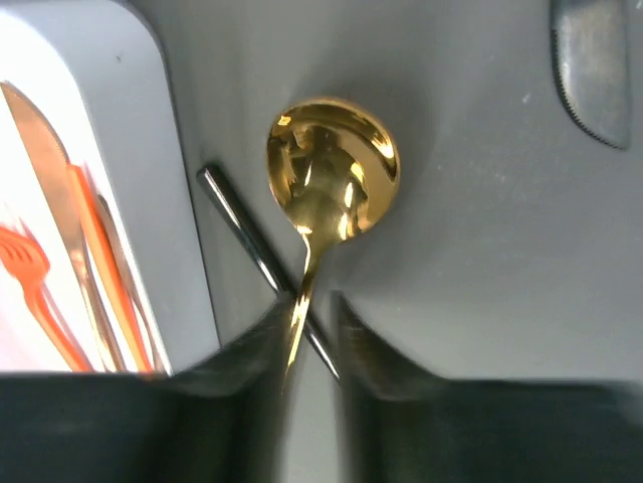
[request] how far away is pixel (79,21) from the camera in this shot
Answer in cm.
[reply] 9.6 cm
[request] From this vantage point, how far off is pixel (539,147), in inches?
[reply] 4.2 in
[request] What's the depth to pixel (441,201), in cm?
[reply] 12.3 cm
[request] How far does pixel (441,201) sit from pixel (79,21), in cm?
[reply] 10.9 cm
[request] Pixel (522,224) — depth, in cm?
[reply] 12.2 cm
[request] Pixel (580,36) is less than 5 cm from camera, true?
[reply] No
